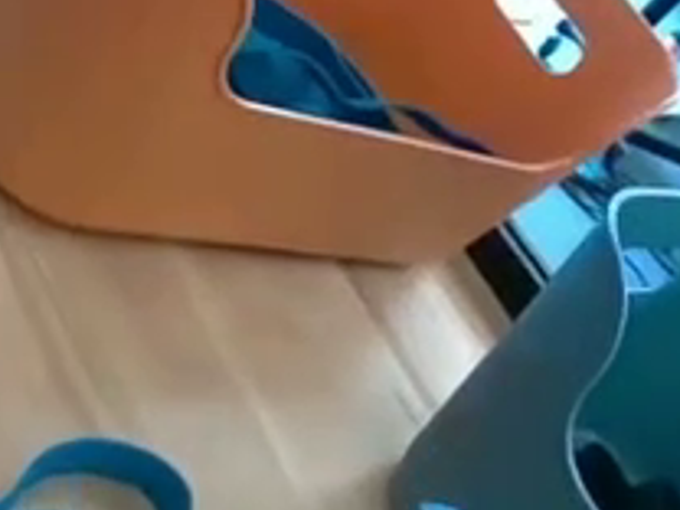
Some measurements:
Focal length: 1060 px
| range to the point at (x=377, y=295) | 44.2 centimeters. |
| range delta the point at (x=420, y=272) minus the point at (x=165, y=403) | 15.3 centimeters. |
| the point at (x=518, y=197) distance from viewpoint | 43.7 centimeters. |
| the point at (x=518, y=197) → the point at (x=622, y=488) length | 11.7 centimeters. |
